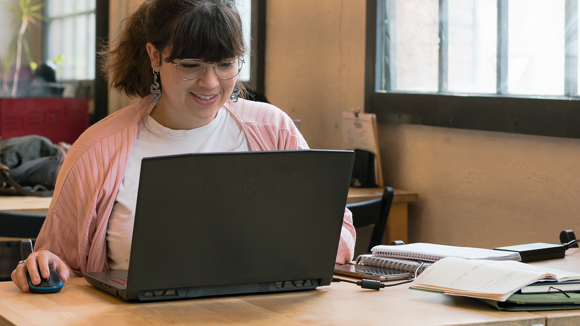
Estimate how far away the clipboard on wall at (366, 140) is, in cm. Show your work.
Endpoints: (369, 113), (377, 186)
True size ≈ 28.4 cm
Apparent size = sqrt((377 - 369)^2 + (186 - 113)^2) = 73 px
Focal length ≈ 750 px
Distance = focal length * true size / apparent size = 750 * 28.4 / 73 = 291.8 cm
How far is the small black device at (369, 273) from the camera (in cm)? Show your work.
Endpoints: (334, 268), (412, 277)
True size ≈ 16.0 cm
Apparent size = sqrt((412 - 334)^2 + (277 - 268)^2) = 79 px
Distance = focal length * true size / apparent size = 750 * 16.0 / 79 = 151.9 cm
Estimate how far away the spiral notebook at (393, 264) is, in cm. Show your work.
Endpoints: (357, 257), (426, 267)
True size ≈ 14.8 cm
Apparent size = sqrt((426 - 357)^2 + (267 - 257)^2) = 70 px
Distance = focal length * true size / apparent size = 750 * 14.8 / 70 = 158.6 cm
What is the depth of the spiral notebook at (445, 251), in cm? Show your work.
Endpoints: (373, 246), (516, 260)
True size ≈ 30.8 cm
Apparent size = sqrt((516 - 373)^2 + (260 - 246)^2) = 144 px
Distance = focal length * true size / apparent size = 750 * 30.8 / 144 = 160.4 cm
